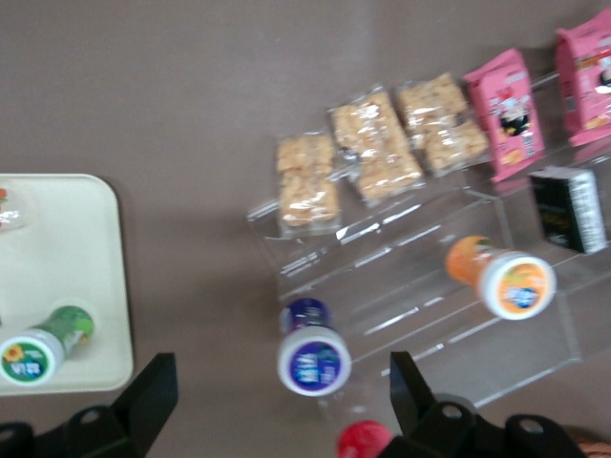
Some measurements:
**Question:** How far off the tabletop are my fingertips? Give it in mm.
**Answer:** ~293mm.

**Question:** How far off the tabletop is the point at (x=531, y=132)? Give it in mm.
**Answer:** ~66mm.

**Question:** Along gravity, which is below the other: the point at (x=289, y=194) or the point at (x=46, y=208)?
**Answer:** The point at (x=46, y=208).

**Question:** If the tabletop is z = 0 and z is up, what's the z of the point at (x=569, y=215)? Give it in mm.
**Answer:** ~136mm.

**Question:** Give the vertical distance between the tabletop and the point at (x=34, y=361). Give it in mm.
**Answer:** ~85mm.

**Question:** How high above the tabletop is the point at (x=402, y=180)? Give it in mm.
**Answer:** ~55mm.

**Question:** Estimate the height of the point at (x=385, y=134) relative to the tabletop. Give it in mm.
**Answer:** ~40mm.

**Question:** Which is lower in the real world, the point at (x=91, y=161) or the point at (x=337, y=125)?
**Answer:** The point at (x=91, y=161).

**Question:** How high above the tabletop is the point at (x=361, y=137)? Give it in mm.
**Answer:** ~33mm.

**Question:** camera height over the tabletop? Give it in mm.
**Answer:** ~435mm.

